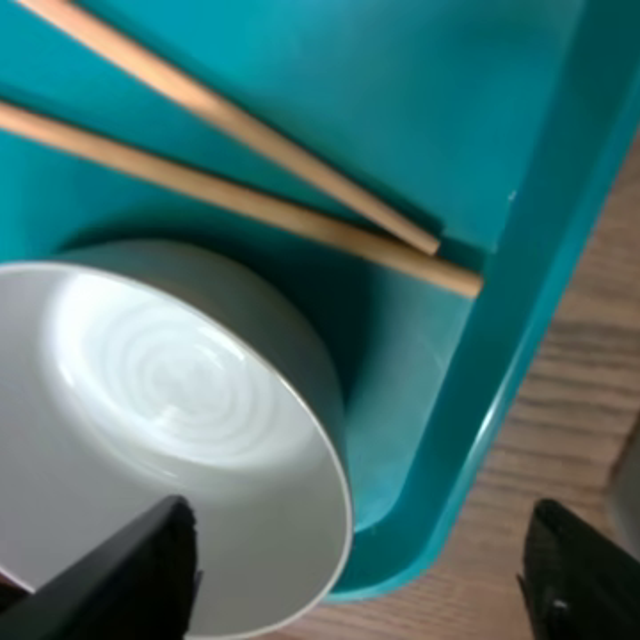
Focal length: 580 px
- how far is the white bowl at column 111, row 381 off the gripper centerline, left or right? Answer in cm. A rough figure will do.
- left by 8 cm
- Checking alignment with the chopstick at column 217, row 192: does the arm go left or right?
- left
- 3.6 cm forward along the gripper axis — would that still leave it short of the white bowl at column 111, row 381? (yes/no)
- yes
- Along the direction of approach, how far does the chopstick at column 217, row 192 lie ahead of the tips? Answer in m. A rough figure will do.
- ~0.08 m
